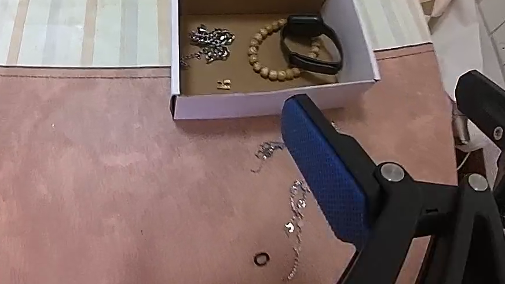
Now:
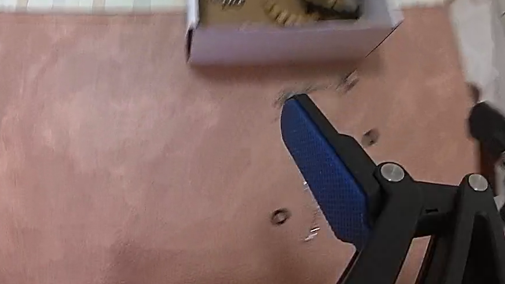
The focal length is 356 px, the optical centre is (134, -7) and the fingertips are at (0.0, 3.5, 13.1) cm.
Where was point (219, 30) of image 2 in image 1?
[200, 96]
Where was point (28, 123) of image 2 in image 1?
[24, 177]
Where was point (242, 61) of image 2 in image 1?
[225, 117]
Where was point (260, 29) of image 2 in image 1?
[240, 92]
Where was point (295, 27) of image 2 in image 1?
[276, 84]
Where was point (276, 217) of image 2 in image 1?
[258, 260]
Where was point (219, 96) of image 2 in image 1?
[204, 150]
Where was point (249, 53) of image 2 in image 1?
[231, 111]
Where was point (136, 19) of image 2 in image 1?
[123, 76]
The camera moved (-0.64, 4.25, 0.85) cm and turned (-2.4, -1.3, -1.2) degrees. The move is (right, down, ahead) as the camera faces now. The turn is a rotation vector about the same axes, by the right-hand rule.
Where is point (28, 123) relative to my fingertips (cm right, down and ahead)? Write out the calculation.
In image 1: (24, 177)
Lens distortion: too large to triangulate
Depth ~ 28.9 cm
Right of the camera ~ -9.3 cm
Down from the camera ~ 11.4 cm
From the fingertips = (right, down, depth) - fingertips = (-9.3, 11.4, 28.9) - (0.0, 3.5, 13.1) = (-9.3, 7.9, 15.8) cm
If I closed now, would that point be between the fingertips? no
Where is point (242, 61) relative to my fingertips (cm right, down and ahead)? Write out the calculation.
In image 1: (225, 117)
Lens distortion: too large to triangulate
Depth ~ 30.0 cm
Right of the camera ~ 9.5 cm
Down from the camera ~ 6.0 cm
From the fingertips = (right, down, depth) - fingertips = (9.5, 6.0, 30.0) - (0.0, 3.5, 13.1) = (9.5, 2.5, 16.9) cm
If I closed now, would that point be between the fingertips? no
